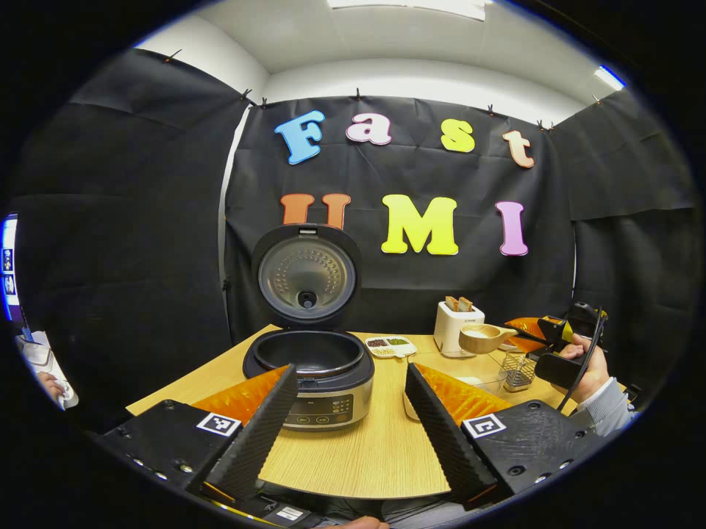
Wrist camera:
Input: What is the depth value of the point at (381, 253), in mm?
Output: 1010 millimetres.
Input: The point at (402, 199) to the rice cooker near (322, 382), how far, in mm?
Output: 933 millimetres.
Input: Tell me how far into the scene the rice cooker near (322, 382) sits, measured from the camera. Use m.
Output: 0.293 metres.
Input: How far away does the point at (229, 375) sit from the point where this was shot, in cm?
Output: 45.6 centimetres.
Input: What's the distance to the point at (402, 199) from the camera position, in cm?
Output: 101.5 centimetres.
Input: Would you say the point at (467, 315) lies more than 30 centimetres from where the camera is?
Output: Yep.
